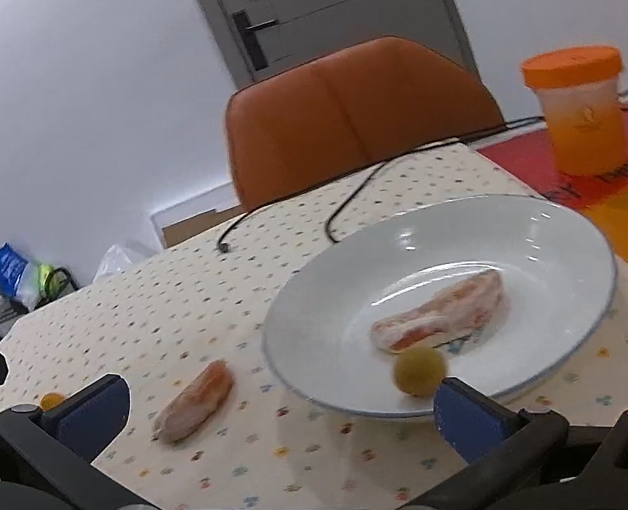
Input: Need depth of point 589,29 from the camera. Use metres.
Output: 0.870 metres from the camera.
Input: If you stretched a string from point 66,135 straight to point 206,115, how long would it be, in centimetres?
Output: About 57.2 centimetres.
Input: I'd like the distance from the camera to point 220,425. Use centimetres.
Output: About 26.9 centimetres.
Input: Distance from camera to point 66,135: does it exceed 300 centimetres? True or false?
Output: False
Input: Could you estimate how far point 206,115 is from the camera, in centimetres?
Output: I'd say 168.2 centimetres.
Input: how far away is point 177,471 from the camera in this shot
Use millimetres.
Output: It's 243 millimetres away.
